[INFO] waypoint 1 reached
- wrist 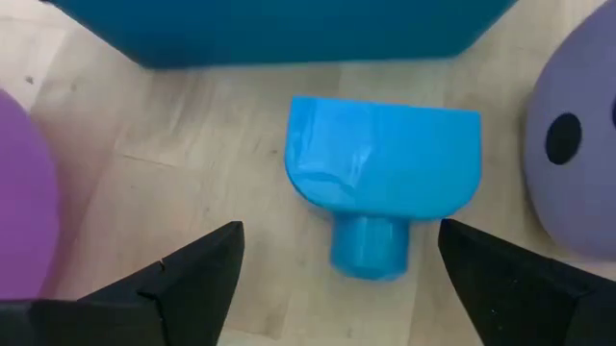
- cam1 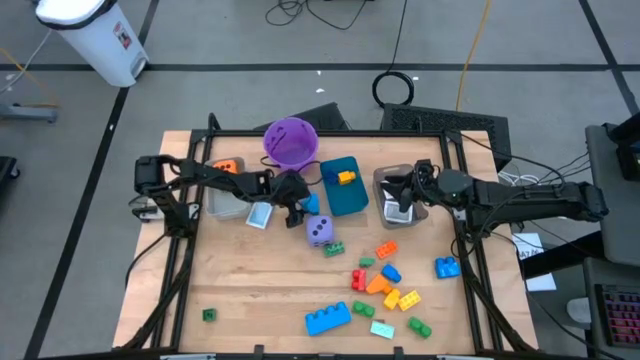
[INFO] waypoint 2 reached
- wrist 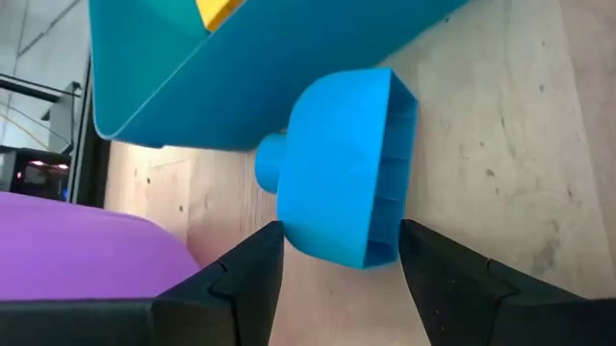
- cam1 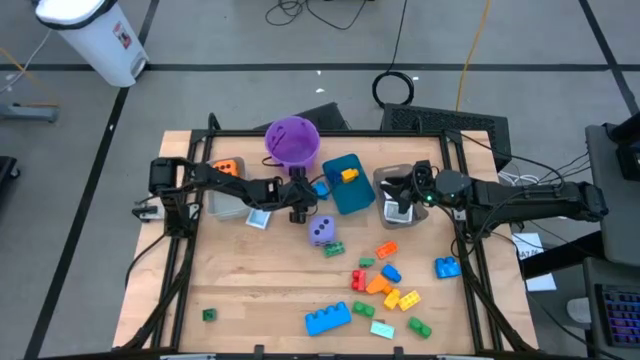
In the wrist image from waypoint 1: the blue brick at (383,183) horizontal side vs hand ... right
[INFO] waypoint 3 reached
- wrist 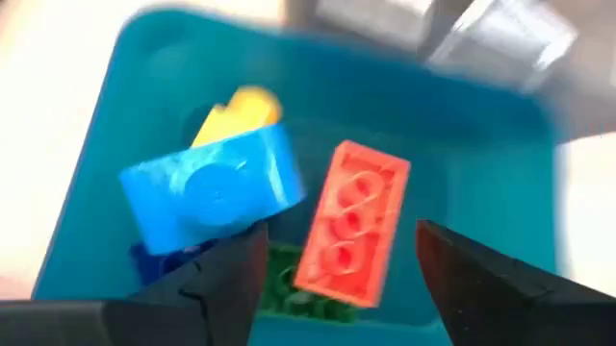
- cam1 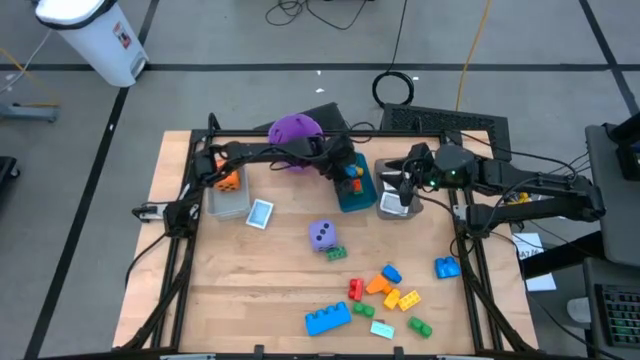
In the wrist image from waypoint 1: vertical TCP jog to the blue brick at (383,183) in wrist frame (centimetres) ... up: 2.2
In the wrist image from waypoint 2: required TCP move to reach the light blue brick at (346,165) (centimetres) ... right: 0.1, then up: 2.5, then back: 0.4
